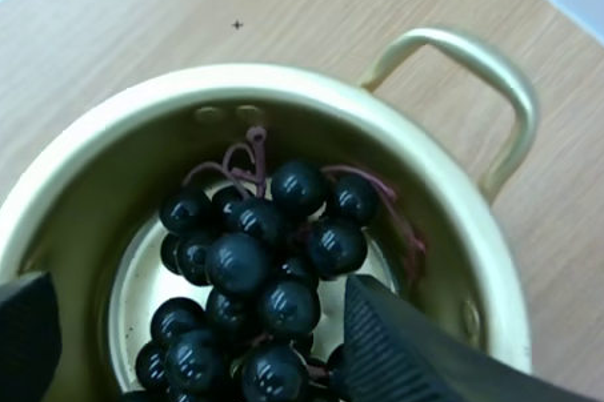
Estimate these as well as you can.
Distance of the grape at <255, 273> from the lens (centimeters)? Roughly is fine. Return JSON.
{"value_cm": 15}
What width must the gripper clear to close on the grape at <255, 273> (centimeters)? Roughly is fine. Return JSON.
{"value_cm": 2}
